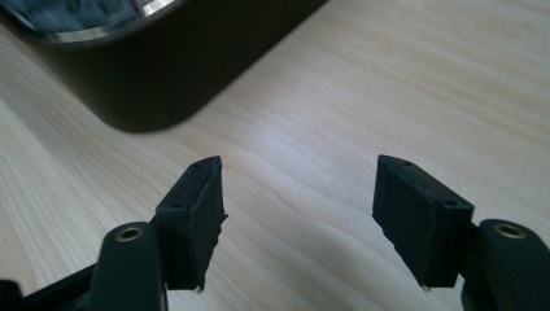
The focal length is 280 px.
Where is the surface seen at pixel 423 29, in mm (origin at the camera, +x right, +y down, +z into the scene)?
(107, -91, 200)

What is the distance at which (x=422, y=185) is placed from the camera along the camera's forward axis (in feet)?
0.244

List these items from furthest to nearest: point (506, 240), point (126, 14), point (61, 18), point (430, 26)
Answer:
point (430, 26), point (61, 18), point (126, 14), point (506, 240)

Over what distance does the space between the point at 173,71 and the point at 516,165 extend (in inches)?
7.19

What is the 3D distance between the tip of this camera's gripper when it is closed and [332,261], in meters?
0.045

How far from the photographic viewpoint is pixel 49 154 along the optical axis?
16.5cm

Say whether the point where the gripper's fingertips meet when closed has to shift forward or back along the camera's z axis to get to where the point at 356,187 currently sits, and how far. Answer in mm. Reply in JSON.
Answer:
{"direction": "forward", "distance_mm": 30}

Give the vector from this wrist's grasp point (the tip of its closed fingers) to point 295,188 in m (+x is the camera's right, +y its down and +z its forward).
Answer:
(0.002, 0.008, 0.032)

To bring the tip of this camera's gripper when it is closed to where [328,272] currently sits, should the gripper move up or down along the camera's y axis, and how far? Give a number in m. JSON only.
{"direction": "down", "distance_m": 0.043}

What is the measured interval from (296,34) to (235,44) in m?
0.060

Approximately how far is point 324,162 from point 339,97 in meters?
0.047

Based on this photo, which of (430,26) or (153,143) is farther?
(430,26)

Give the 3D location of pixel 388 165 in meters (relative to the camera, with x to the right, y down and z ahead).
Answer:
(0.036, 0.003, 0.088)

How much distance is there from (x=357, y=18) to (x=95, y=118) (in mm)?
195

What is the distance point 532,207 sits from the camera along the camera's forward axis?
13.2cm

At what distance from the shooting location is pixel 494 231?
0.207 ft

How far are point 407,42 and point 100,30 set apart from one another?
0.185m

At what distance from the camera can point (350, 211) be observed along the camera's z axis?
0.448 feet

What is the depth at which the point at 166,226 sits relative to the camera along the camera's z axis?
66 millimetres

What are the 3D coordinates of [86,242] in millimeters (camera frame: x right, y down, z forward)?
(-92, 42, 137)

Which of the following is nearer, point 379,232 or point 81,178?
point 379,232

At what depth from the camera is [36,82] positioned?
19.7 cm

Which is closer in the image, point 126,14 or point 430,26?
point 126,14

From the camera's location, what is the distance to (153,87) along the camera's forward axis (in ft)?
0.468

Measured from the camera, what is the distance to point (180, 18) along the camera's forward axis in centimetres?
12.9

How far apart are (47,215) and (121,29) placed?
10.4cm

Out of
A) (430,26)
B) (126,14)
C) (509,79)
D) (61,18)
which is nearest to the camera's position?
(126,14)
